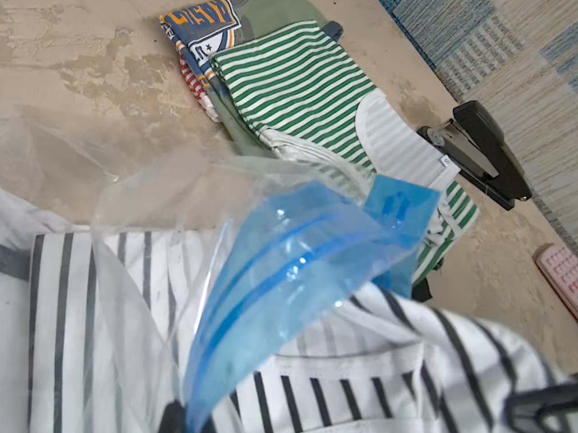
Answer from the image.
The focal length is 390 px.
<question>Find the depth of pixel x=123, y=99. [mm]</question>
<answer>334 millimeters</answer>
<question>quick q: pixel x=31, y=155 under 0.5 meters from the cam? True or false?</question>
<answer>True</answer>
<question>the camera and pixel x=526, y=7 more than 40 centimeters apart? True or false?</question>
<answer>True</answer>
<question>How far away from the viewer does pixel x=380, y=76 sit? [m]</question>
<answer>0.605 meters</answer>
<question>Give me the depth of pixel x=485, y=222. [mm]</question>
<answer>560 millimeters</answer>
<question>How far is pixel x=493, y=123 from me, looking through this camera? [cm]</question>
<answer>54.9 centimeters</answer>
